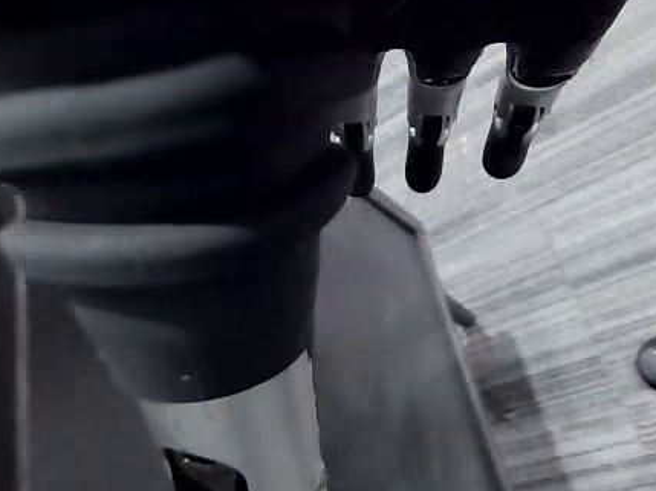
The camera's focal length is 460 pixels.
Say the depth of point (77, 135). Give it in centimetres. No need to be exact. Roughly 5 centimetres
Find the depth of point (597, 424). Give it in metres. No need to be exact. Roughly 0.53 metres
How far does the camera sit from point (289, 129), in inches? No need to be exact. Roughly 2 inches
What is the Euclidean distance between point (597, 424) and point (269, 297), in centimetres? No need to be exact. Roughly 61 centimetres
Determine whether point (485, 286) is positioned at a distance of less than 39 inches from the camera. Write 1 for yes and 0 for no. 1
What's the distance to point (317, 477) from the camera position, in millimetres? Roughly 84 millimetres
